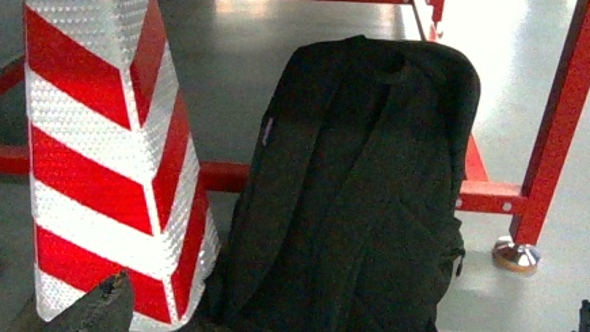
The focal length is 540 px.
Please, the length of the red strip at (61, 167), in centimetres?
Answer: 14.7 cm, roughly.
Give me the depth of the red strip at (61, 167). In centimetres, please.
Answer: Looks like 60.5 cm.
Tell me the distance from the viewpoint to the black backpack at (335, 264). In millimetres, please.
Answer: Looks like 689 mm.
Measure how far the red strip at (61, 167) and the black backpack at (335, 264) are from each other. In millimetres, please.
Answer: I get 352 mm.
